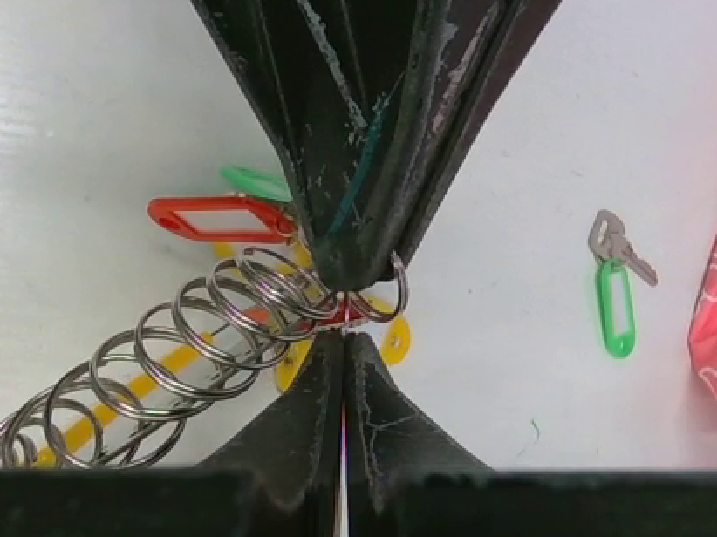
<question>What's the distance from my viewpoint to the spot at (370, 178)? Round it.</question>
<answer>Its depth is about 11 centimeters.</answer>
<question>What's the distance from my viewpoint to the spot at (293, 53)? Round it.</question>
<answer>Its depth is about 12 centimeters.</answer>
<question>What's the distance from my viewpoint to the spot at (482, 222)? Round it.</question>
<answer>Its depth is about 30 centimeters.</answer>
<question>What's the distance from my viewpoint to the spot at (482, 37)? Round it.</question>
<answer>Its depth is about 10 centimeters.</answer>
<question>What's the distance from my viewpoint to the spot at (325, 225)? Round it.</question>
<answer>Its depth is about 13 centimeters.</answer>
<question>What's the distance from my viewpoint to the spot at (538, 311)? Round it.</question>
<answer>Its depth is about 31 centimeters.</answer>
